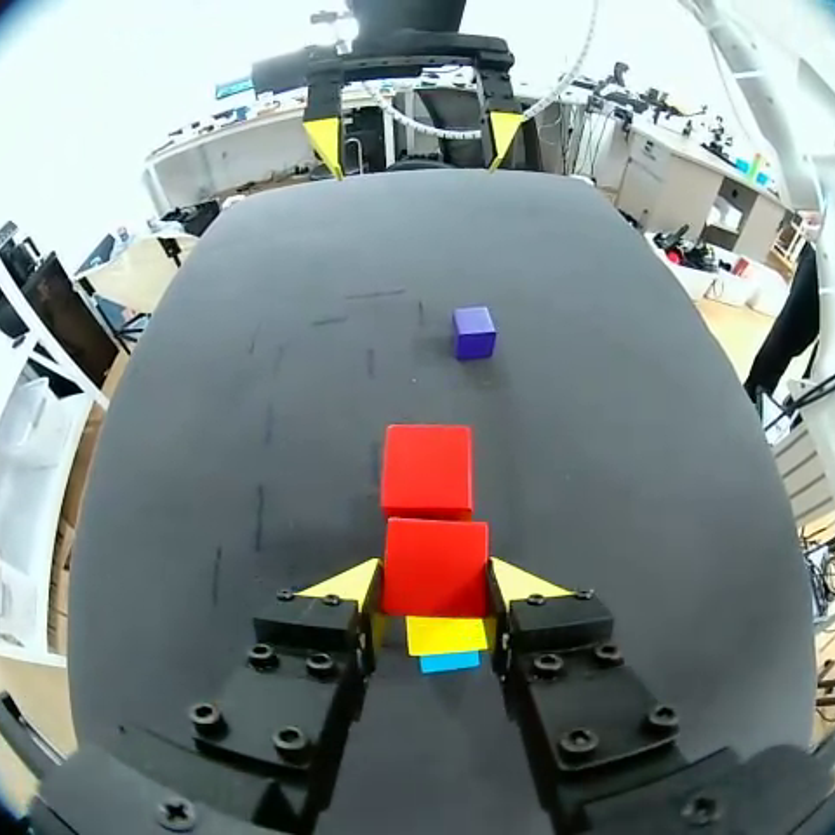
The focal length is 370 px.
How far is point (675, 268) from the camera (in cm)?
138.5
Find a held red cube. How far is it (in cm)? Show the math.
Location: (437, 566)
Edge pixels: (382, 566), (487, 570)
Apparent size = √((487 - 382)² + (570 - 566)²) = 105 px
Real size ≈ 3.0 cm
Distance from the camera = focal length · real size / apparent size = 370 · 3.0 / 105 = 10.6 cm
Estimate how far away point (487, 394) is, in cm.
28.4
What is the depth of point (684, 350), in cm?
31.5
